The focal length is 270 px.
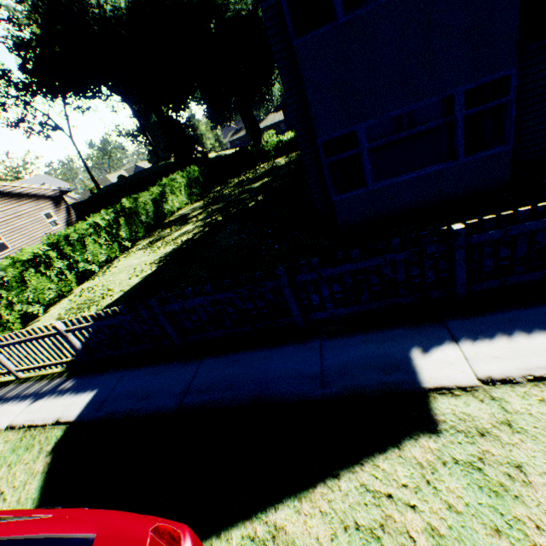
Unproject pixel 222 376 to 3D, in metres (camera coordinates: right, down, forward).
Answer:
(-0.83, 1.69, 4.46)

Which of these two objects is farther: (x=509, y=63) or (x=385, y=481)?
(x=509, y=63)

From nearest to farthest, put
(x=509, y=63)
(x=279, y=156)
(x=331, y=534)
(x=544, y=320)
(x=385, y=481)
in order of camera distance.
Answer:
1. (x=331, y=534)
2. (x=385, y=481)
3. (x=544, y=320)
4. (x=509, y=63)
5. (x=279, y=156)

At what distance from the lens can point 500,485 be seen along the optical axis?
2279 millimetres

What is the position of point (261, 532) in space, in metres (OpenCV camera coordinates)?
(-0.11, 2.43, 2.55)

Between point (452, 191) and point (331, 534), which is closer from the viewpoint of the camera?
point (331, 534)

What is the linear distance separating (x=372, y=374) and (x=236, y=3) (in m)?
42.2

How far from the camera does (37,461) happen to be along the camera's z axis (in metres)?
4.26

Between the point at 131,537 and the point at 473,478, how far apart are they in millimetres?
2749

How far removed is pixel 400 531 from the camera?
225cm

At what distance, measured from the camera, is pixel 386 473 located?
2615 millimetres

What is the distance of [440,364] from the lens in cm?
336

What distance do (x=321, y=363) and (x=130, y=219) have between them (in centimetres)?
1646

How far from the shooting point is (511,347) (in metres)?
3.24

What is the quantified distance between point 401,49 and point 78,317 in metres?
8.63

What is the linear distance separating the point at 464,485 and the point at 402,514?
59cm

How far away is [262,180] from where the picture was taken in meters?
20.7

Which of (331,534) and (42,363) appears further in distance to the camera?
(42,363)

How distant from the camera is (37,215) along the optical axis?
23.7m

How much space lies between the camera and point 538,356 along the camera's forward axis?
3.05 meters

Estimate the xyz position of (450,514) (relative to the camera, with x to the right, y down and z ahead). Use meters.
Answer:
(1.45, 1.97, 2.24)

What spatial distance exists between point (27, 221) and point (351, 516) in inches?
1190

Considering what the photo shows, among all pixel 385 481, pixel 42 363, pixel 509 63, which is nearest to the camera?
pixel 385 481
